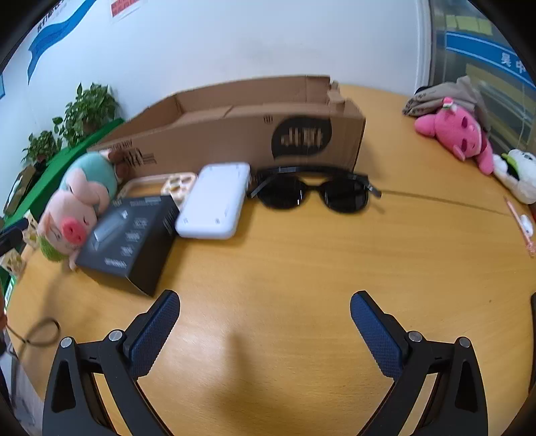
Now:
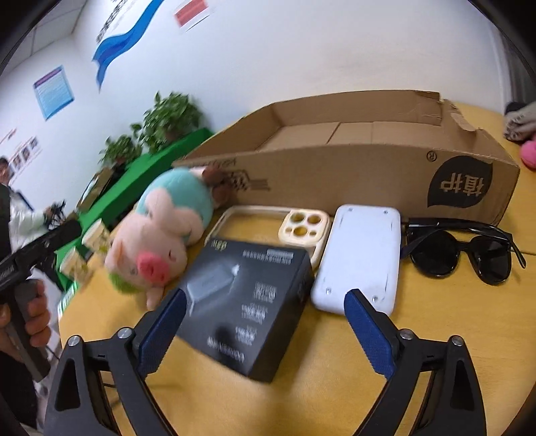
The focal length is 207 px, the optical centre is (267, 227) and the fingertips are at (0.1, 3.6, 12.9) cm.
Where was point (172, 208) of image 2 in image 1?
[86, 182]
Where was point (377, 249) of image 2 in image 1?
[224, 190]
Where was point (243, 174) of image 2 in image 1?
[137, 152]
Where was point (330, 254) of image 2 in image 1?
[190, 198]
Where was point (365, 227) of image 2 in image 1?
[218, 178]
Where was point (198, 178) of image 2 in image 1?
[105, 158]
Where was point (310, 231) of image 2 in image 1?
[182, 188]
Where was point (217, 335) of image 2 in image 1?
[111, 256]
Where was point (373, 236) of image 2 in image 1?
[223, 183]
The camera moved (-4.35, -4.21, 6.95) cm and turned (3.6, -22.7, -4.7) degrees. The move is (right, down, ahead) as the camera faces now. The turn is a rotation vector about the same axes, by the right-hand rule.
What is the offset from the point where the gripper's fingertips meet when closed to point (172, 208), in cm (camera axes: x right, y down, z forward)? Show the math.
Same point in image 1: (86, 182)
Lens distortion: too large to triangulate
Depth by eye ≈ 21.3 cm
Right of the camera ≈ -10.6 cm
Down from the camera ≈ -2.1 cm
Offset = (right, down, depth) − fingertips = (-10.6, -2.1, 21.3) − (0.1, 3.6, 12.9) = (-10.7, -5.7, 8.4) cm
If I closed now, would that point be between the fingertips? no
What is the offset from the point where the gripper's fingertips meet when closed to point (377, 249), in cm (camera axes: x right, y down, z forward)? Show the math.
Same point in image 1: (224, 190)
Lens distortion: too large to triangulate
Depth by eye ≈ 14.9 cm
Right of the camera ≈ 8.9 cm
Down from the camera ≈ 1.8 cm
Offset = (right, down, depth) − fingertips = (8.9, 1.8, 14.9) − (0.1, 3.6, 12.9) = (8.8, -1.8, 2.0) cm
If I closed now, would that point be between the fingertips? no
